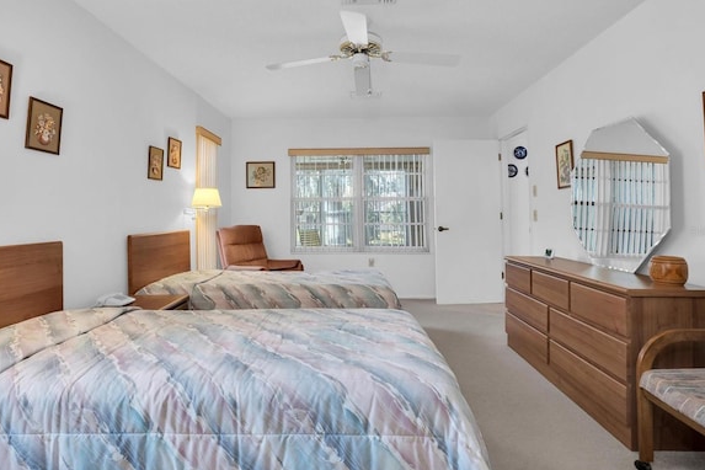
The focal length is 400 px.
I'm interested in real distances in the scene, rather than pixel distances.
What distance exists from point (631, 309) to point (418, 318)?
8.60ft

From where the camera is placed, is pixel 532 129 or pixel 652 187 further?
pixel 532 129

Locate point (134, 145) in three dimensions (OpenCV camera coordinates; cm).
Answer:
(-169, -69, 305)

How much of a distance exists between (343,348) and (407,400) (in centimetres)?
40

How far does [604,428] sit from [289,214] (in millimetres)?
4146

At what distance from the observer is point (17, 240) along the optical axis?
202 cm

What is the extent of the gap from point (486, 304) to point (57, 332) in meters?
4.51

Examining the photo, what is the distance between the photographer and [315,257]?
5.48m

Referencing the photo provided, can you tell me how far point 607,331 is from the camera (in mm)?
2212

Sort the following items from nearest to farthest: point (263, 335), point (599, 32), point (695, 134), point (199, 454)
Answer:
point (199, 454) → point (263, 335) → point (695, 134) → point (599, 32)

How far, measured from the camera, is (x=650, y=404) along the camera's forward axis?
1849 millimetres

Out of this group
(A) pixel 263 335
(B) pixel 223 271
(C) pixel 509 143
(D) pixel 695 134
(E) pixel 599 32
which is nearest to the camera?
(A) pixel 263 335

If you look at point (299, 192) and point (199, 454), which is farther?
point (299, 192)

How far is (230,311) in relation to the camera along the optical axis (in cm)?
229

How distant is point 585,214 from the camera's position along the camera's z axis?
3.08 meters

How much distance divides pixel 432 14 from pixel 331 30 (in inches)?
27.3

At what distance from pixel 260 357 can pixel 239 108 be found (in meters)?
4.03

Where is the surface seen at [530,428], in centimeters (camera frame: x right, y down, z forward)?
(98, 106, 224)

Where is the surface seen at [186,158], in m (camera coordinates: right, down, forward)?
(-1.66, -0.77, 3.95)

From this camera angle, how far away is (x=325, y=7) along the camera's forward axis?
2.50 m

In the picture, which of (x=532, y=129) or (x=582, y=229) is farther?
(x=532, y=129)

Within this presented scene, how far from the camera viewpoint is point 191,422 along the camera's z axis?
1.23 metres

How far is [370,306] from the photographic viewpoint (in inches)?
112
